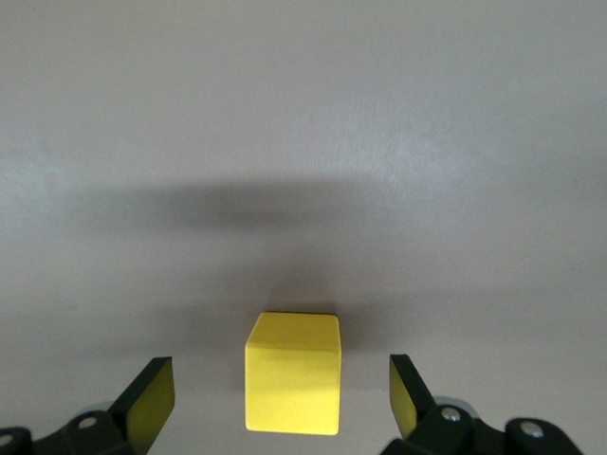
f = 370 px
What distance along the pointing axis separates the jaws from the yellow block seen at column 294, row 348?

Roughly 0.024 meters

